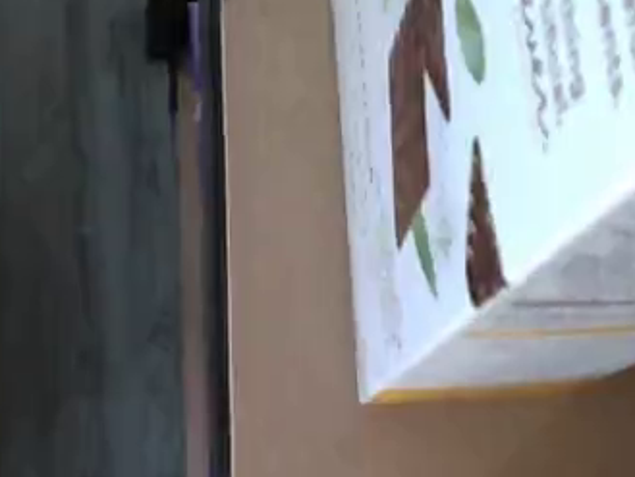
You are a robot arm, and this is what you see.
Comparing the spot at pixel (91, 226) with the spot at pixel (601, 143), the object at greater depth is the spot at pixel (91, 226).
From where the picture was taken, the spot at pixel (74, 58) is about 108.5 centimetres away.
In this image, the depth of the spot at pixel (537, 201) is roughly 13.4 centimetres.
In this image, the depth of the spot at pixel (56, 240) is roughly 103.7 centimetres.
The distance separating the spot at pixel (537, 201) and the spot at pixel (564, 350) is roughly 7.9 centimetres.
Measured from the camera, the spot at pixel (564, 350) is 20.7 centimetres away.
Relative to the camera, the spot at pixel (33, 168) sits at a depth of 105.2 centimetres.
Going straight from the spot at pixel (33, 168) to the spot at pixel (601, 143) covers 97.9 centimetres.
